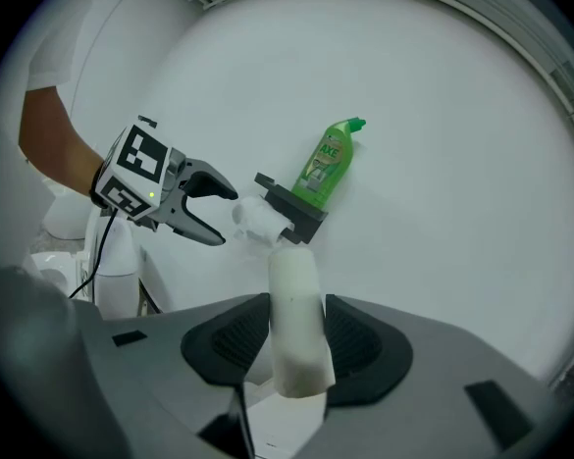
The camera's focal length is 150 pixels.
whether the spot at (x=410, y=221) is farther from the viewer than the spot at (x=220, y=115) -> No.
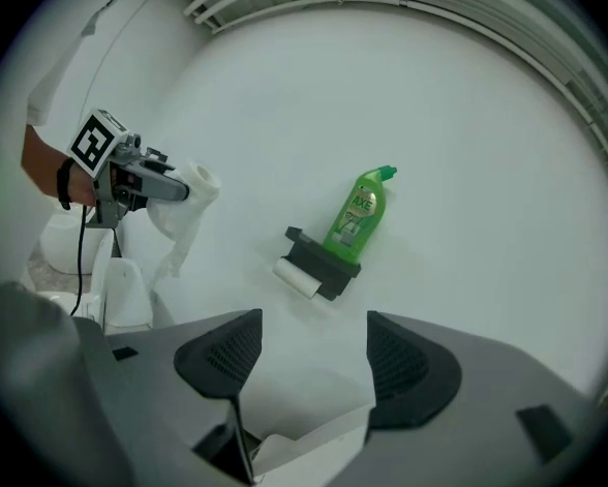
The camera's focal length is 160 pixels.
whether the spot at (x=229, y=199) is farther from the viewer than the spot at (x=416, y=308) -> Yes.
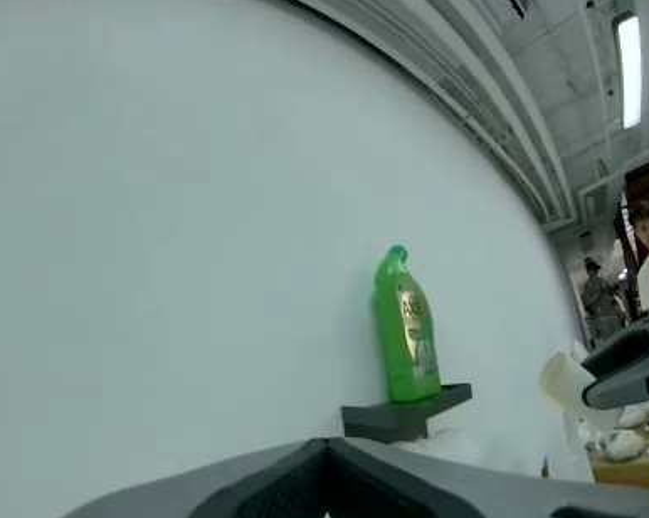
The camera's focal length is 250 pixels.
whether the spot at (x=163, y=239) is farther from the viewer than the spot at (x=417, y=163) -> No.
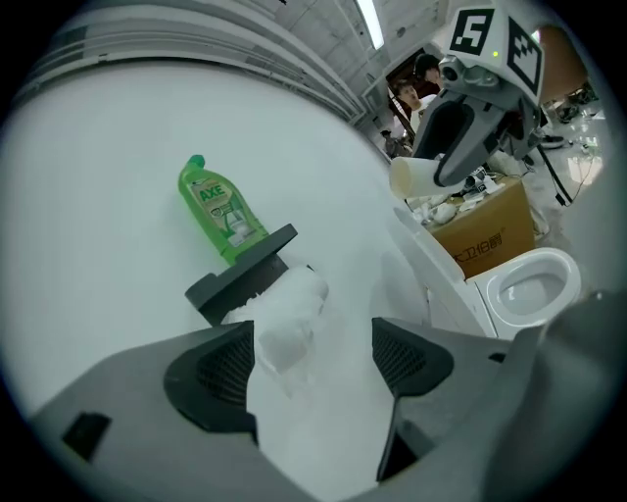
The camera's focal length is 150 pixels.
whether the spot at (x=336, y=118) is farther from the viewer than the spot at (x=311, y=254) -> Yes.
